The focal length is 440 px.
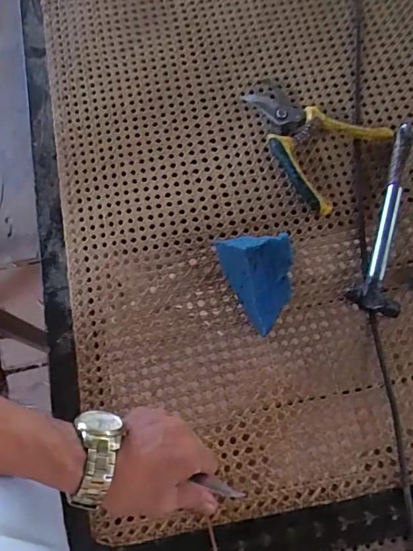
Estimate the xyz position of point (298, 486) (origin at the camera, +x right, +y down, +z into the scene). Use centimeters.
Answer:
(9.2, 21.0, 43.9)

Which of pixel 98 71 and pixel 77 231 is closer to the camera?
pixel 77 231

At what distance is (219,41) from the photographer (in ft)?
2.032

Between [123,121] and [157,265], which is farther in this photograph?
[123,121]

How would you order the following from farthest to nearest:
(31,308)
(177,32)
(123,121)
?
1. (31,308)
2. (177,32)
3. (123,121)

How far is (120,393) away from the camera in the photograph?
469 mm

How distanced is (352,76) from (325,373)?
389 mm

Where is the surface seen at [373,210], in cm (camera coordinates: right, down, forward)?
(19.8, -7.8, 52.6)

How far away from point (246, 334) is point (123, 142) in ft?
0.941

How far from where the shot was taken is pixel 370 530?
42.7cm

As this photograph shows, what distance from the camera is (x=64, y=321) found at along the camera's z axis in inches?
19.35

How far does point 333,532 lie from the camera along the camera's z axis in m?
0.427

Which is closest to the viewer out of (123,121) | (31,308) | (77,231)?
(77,231)

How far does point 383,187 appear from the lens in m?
0.532

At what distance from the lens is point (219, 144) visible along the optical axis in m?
0.559

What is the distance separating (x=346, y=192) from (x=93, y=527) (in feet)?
1.496

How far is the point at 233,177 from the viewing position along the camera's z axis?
54.5 centimetres

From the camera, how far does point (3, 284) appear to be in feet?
4.554

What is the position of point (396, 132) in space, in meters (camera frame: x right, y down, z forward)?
(0.232, -0.175, 0.541)

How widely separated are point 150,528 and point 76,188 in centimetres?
38.4

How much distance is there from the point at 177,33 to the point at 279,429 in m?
0.554

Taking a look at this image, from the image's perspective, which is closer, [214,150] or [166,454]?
[166,454]

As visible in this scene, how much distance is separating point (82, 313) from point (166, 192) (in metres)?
0.176
